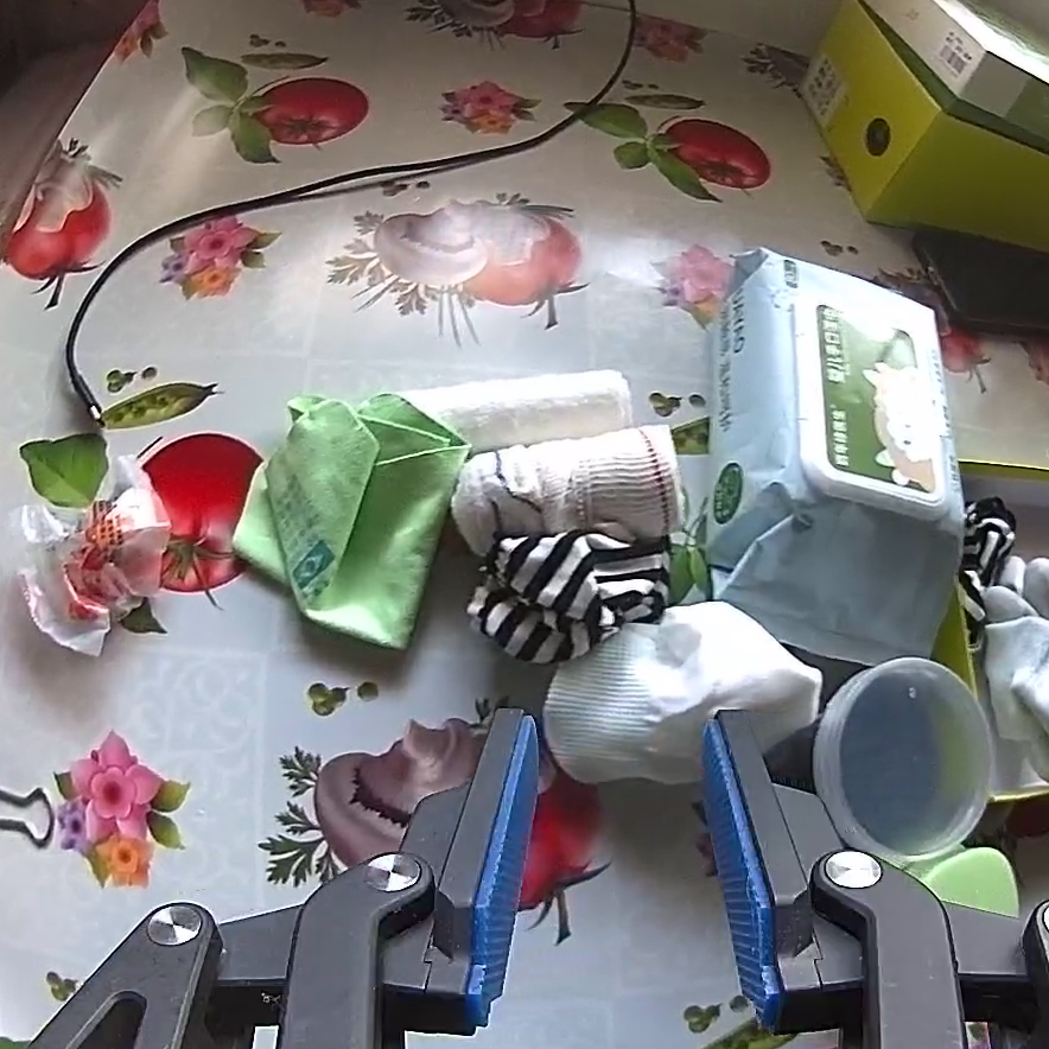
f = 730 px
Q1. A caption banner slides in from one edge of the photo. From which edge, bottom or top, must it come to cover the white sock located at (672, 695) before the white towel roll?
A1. bottom

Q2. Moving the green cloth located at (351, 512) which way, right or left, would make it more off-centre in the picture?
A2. left

